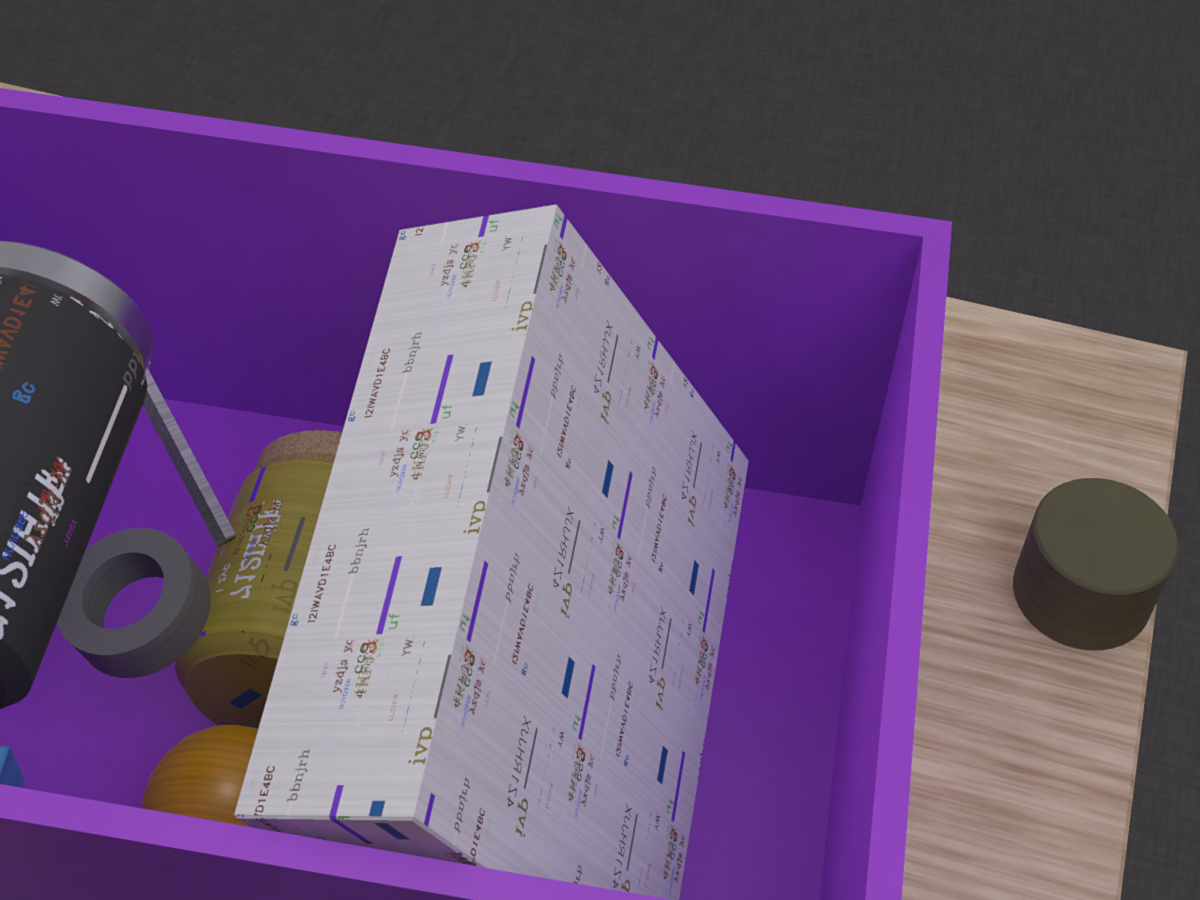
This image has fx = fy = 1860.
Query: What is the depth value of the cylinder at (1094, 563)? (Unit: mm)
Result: 759
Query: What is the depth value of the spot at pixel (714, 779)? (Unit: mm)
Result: 738
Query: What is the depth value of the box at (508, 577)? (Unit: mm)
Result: 562
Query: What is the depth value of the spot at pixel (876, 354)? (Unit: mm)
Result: 748
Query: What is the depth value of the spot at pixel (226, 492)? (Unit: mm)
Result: 819
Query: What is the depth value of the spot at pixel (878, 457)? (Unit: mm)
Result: 755
